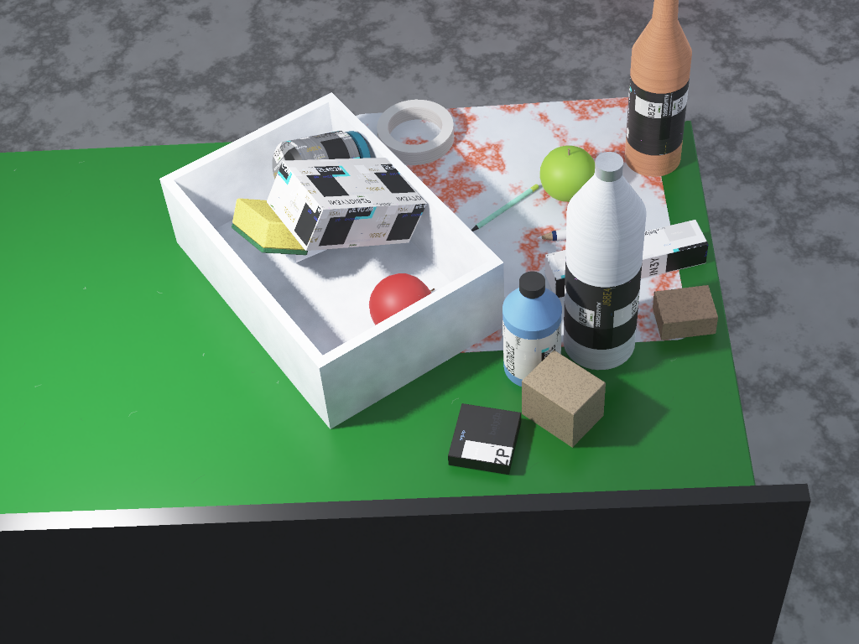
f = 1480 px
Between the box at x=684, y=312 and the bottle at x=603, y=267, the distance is 20 cm.
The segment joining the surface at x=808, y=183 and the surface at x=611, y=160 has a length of 143 cm.
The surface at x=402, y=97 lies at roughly 313 cm from the camera.
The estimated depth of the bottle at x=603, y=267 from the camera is 166 cm.
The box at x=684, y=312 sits 181 cm from the camera.
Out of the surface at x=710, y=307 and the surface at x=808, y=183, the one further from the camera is the surface at x=808, y=183.
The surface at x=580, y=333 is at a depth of 176 cm.
